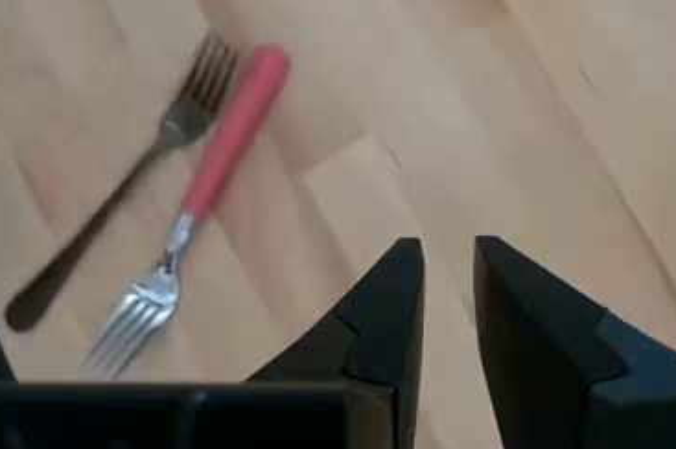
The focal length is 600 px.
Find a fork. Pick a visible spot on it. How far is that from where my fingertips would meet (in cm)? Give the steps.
Where the fingertips would meet: at (455, 256), depth ≈ 10.9 cm
Fork: at (190, 115), depth ≈ 31.5 cm
Ahead = object depth - fingertip depth = 31.5 - 10.9 = 20.6 cm
Right of the fingertips ≈ -12.0 cm
Down from the fingertips ≈ -3.9 cm
Total distance = √(ahead² + right² + down²) = √(20.6² + (-12.0)² + (-3.9)²) = 24.2 cm
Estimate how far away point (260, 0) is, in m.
0.32
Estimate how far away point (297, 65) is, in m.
0.31
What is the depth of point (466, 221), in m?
0.29
